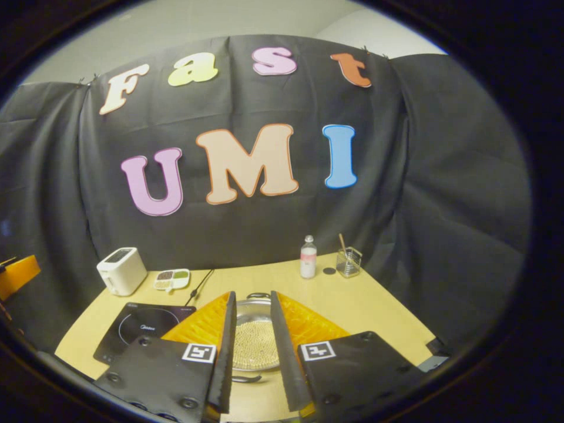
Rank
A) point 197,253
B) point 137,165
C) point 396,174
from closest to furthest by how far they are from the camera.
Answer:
point 137,165 < point 197,253 < point 396,174

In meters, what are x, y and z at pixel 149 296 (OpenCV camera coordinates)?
(-0.506, 0.385, 0.534)

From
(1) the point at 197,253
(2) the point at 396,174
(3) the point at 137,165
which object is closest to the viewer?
(3) the point at 137,165

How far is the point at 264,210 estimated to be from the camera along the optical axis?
0.740 meters

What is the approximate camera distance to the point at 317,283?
647mm

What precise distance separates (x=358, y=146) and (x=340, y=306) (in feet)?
2.401

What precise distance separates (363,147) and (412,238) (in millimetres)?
563

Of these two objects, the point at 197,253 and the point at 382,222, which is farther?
the point at 382,222

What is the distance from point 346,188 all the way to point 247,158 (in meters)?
0.456

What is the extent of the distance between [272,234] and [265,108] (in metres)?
0.583

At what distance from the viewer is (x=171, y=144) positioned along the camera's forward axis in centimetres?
59.4

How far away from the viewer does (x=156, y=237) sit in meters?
0.667

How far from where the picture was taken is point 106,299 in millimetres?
431

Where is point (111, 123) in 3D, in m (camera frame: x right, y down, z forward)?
(-0.708, -0.456, 0.468)

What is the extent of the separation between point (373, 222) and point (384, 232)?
11.8cm

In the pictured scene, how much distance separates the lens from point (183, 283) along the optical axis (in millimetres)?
629

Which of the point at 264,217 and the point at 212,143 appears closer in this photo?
the point at 212,143

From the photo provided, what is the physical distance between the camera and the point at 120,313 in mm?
341

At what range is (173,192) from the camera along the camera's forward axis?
2.096 feet

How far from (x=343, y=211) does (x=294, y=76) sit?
0.723 m

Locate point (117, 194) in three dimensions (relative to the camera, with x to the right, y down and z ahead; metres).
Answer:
(-0.685, -0.089, 0.566)

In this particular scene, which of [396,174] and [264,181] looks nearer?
[264,181]

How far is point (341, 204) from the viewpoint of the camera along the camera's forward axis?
2.716ft
